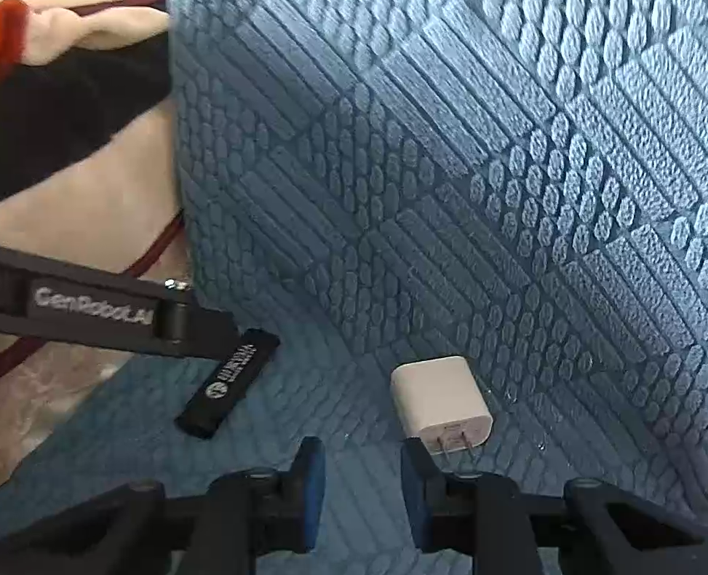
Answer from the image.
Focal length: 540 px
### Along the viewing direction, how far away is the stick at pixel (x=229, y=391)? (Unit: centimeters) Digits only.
29.4

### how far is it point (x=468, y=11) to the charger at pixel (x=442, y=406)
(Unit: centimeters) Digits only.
18.4

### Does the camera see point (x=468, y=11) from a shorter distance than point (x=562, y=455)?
yep

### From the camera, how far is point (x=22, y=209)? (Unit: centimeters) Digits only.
23.1

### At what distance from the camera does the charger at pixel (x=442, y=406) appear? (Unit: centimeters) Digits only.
26.3

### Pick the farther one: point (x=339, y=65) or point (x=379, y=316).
point (x=379, y=316)

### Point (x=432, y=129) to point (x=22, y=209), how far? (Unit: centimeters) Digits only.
20.1

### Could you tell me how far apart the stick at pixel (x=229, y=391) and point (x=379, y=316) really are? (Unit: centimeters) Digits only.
9.4

